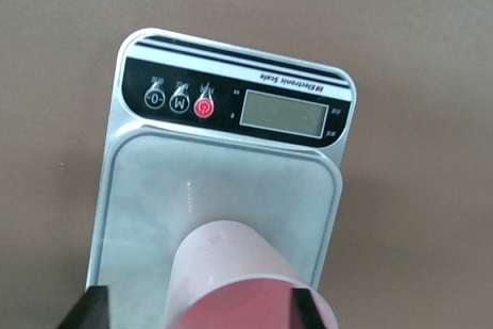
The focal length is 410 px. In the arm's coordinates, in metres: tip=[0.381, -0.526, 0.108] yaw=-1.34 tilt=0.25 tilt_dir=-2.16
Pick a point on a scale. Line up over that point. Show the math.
Scale: pixel (222, 198)
Going straight down, the gripper lands at: (193, 275)
Gap right in the image ≈ 0.023 m
Gap up in the image ≈ 0.011 m
Image right, in the arm's axes = (cos(yaw), sin(yaw)) = (cos(-1.34), sin(-1.34)) = (0.229, -0.973)
Image up, in the arm's axes = (-sin(yaw), cos(yaw)) = (0.973, 0.229)
Move = gap right × image right + gap up × image up = 0.023 × (0.229, -0.973) + 0.011 × (0.973, 0.229) = (0.016, -0.020) m
New position = tip + move = (0.381, -0.526) + (0.016, -0.020) = (0.397, -0.546) m
Distance to move = √(0.016² + (-0.020)²) = 0.026 m
Lined up already (within 0.02 m)? 0.026 ≥ 0.02, so no
